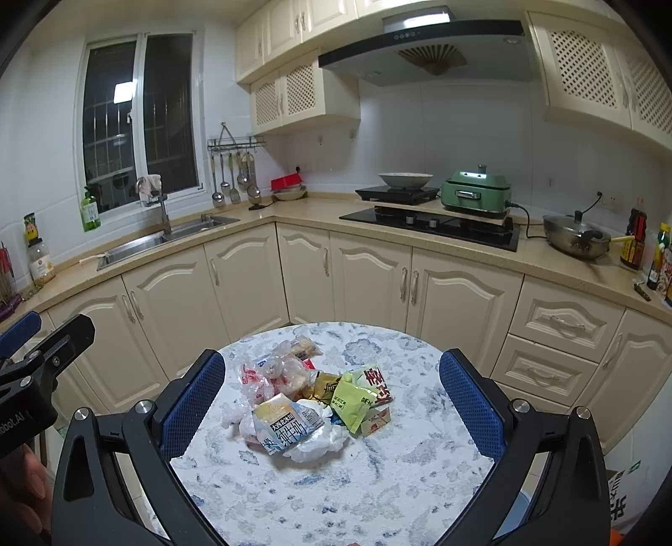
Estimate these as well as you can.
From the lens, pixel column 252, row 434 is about 286 mm away.
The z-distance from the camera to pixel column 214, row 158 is 1531 mm.
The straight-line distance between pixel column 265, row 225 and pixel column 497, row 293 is 1136 mm.
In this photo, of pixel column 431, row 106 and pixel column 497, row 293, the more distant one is pixel column 431, row 106.
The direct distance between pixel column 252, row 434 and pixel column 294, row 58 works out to 1732 mm.
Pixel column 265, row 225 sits 1342 mm from the camera.
